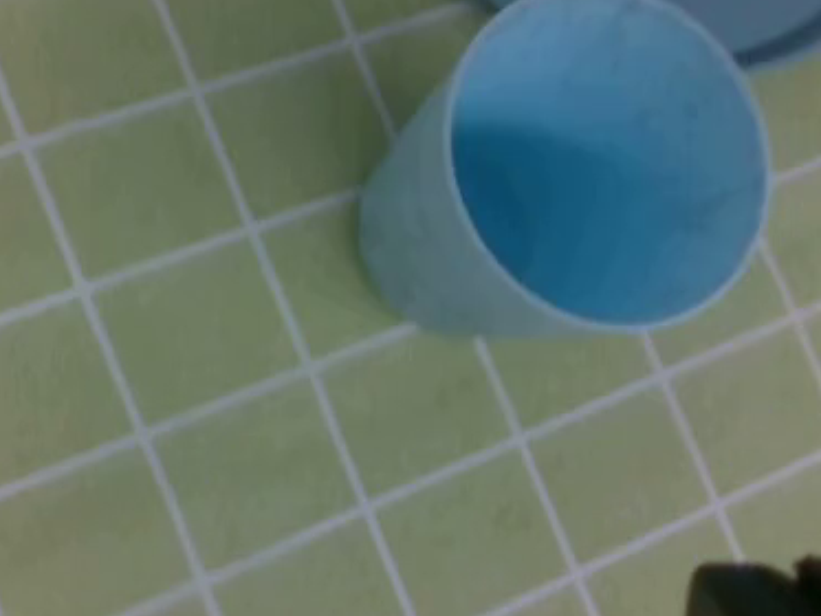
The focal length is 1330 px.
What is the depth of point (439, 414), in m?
0.363
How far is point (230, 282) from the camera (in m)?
0.355
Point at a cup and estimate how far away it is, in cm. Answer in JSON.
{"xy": [571, 163], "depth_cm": 35.5}
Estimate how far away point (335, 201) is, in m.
0.366
